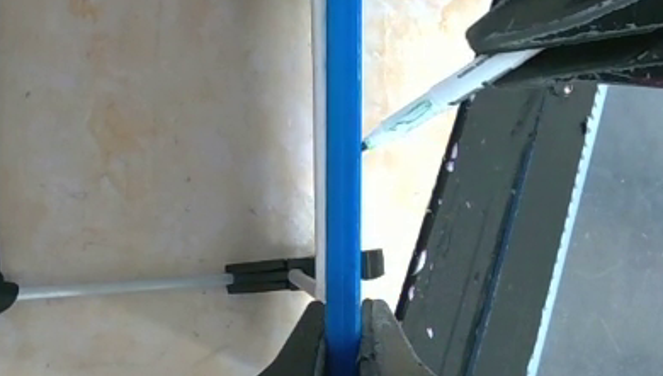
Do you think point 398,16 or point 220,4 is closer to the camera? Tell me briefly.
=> point 220,4
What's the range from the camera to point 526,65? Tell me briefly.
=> Roughly 0.250 m from the viewpoint.
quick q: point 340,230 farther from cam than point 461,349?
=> No
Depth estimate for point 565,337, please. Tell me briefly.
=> 0.482 m from the camera.
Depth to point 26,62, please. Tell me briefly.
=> Close to 0.268 m.
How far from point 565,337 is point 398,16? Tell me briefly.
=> About 0.242 m.
